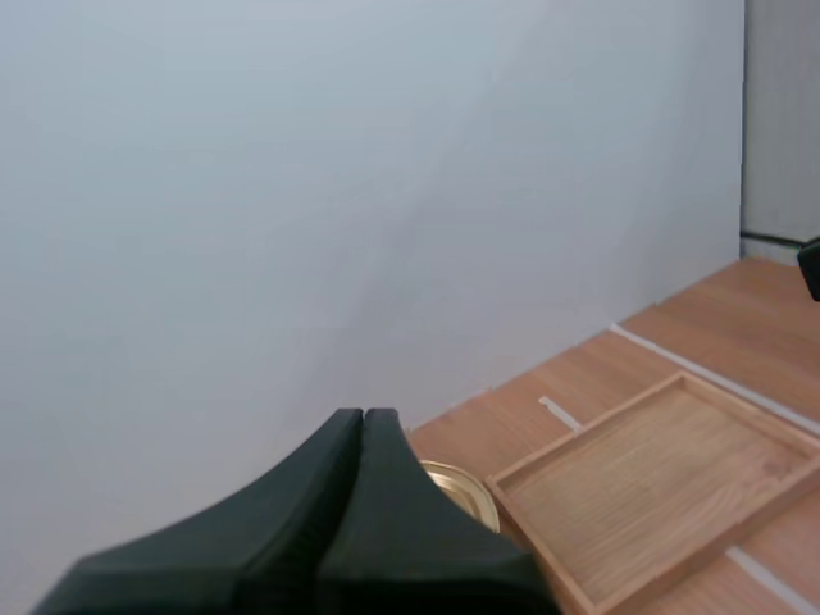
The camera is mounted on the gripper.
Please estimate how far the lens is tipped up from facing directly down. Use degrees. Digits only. 64
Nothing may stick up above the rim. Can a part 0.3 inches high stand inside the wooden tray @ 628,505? yep
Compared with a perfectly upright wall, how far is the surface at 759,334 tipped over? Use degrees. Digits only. 90
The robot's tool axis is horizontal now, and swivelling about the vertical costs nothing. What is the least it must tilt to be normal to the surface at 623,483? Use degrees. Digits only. 90
